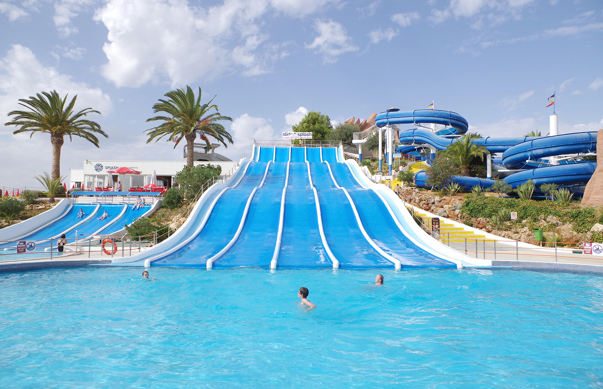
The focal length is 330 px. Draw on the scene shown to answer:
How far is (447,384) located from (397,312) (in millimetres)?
3015

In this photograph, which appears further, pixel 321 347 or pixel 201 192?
pixel 201 192

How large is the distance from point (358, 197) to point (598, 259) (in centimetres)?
1026

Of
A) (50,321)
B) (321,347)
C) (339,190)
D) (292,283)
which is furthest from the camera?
(339,190)

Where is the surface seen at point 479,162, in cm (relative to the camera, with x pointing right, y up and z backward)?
(1392, 249, -2577)

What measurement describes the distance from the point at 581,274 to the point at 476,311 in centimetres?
613

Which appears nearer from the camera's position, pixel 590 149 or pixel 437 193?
pixel 590 149

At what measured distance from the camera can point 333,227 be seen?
1512 centimetres

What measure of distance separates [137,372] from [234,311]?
290cm

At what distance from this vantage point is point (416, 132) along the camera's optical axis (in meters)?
28.5

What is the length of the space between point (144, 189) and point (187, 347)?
79.8 ft

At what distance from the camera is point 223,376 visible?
471 centimetres

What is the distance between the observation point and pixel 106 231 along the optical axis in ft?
64.1

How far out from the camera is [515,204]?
56.9 ft

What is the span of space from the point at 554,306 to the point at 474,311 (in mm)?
2083

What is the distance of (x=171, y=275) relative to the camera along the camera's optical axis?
1046cm

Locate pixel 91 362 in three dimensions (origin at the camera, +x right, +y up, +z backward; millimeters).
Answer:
(-3228, -2584, -5090)

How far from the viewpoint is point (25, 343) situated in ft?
18.8

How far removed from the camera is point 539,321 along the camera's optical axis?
685cm

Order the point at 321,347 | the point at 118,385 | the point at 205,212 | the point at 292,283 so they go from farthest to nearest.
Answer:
the point at 205,212 → the point at 292,283 → the point at 321,347 → the point at 118,385

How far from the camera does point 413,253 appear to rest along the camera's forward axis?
12625 mm

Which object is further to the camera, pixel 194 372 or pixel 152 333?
pixel 152 333

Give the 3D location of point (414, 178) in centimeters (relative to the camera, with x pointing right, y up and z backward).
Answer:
(864, 123, -2528)
